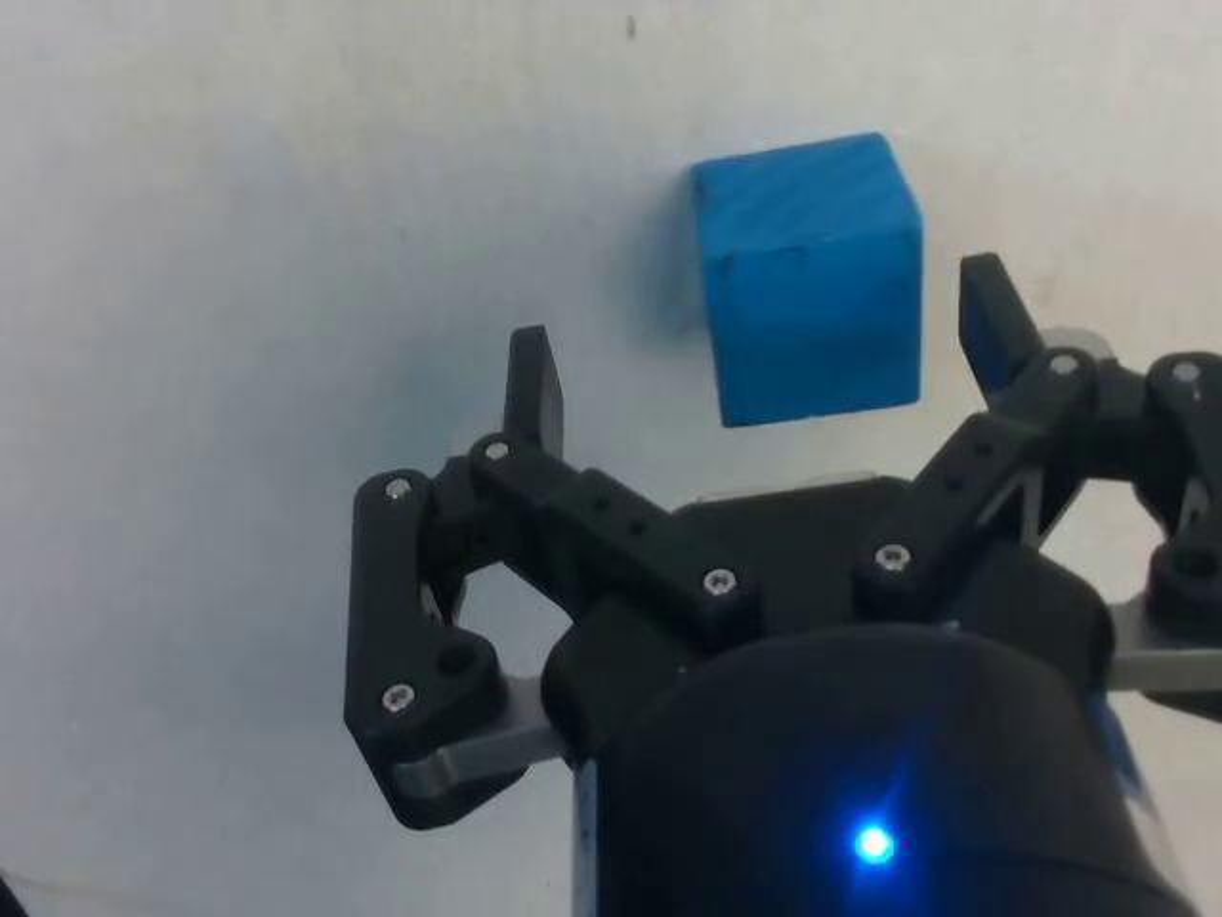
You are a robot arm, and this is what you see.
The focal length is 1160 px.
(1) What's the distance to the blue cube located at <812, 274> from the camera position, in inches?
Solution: roughly 10.3 in
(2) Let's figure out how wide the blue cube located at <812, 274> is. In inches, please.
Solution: roughly 1.9 in
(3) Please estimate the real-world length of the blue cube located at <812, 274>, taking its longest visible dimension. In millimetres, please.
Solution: roughly 69 mm
